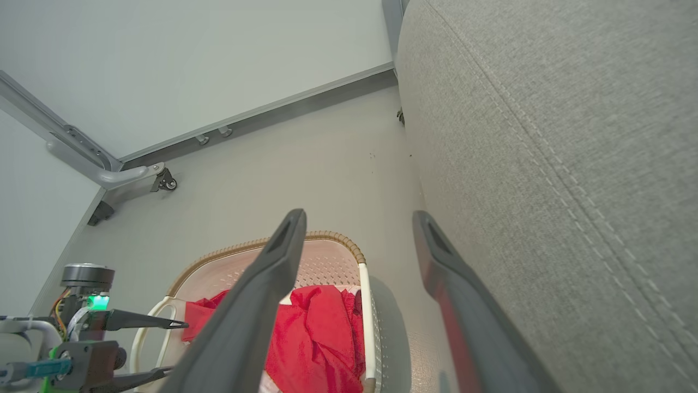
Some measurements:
Prompt: Need depth of the basket at 333,237 from the camera.
Response: 13.7 inches

Prompt: What distance is the point at 147,106 from the camera at?
Response: 28.9 inches

Prompt: Looking at this photo, is the point at 566,193 or the pale wall panel at 191,66 farther from where the picture was taken?
Response: The pale wall panel at 191,66

Prompt: Camera distance of the caster at 163,183?
Response: 30.1 inches

Prompt: Is it the case that the point at 159,278 is closer to the camera than the point at 555,189? (Y/N)
Response: N

